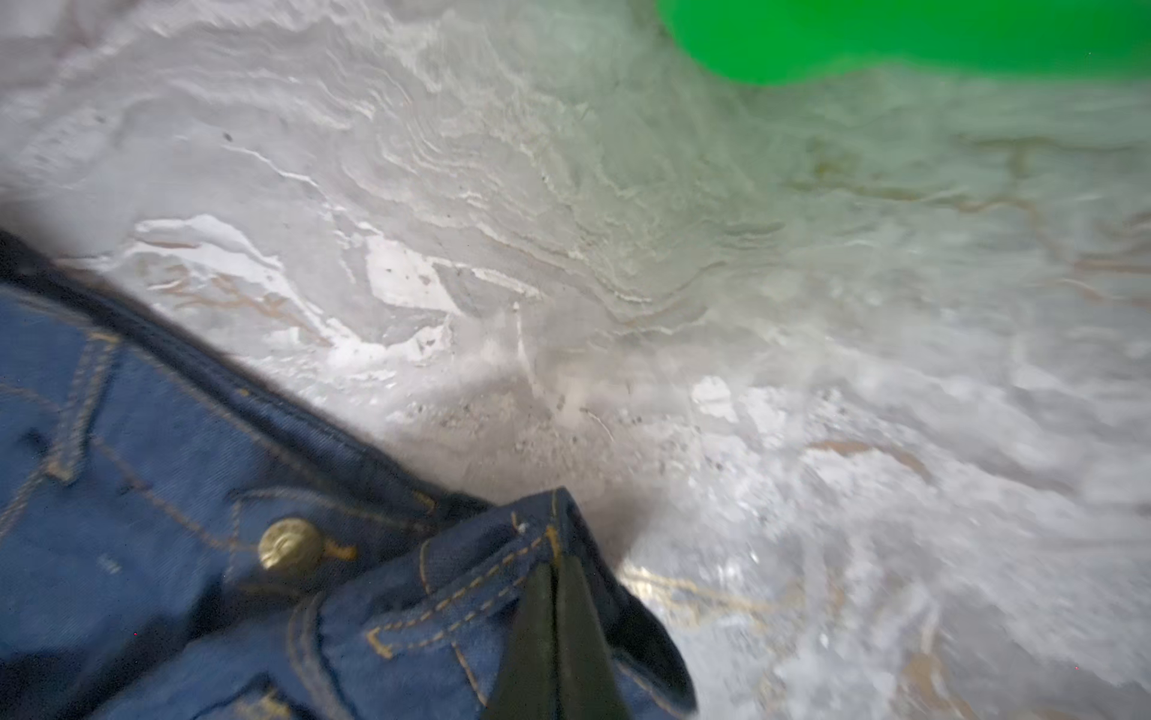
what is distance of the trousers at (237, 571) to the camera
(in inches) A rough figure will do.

Roughly 6 inches.

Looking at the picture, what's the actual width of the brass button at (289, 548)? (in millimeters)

Roughly 22 millimeters.

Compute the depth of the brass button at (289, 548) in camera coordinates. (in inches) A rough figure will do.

Roughly 5 inches.

